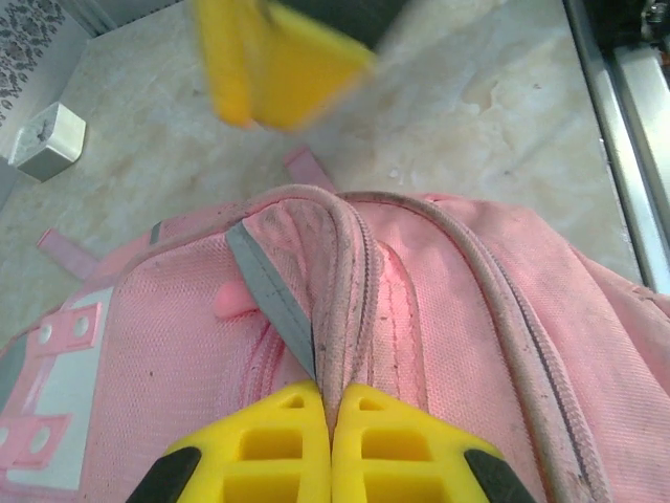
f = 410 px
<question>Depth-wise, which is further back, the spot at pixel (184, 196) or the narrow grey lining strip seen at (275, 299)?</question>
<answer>The spot at pixel (184, 196)</answer>
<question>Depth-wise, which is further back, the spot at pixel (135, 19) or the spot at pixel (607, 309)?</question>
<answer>The spot at pixel (135, 19)</answer>
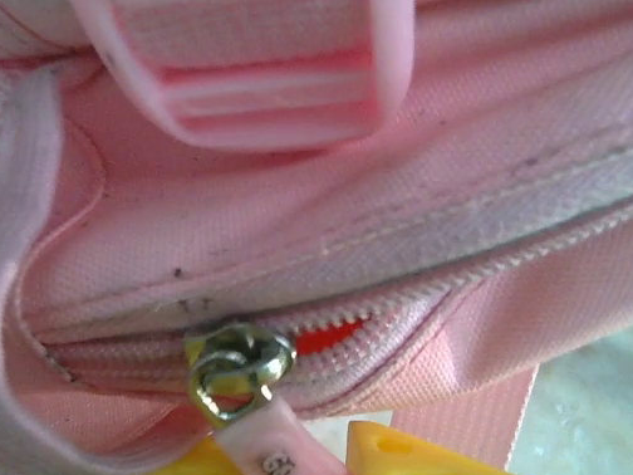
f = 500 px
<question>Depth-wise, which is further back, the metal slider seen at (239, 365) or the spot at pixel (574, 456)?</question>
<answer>The spot at pixel (574, 456)</answer>
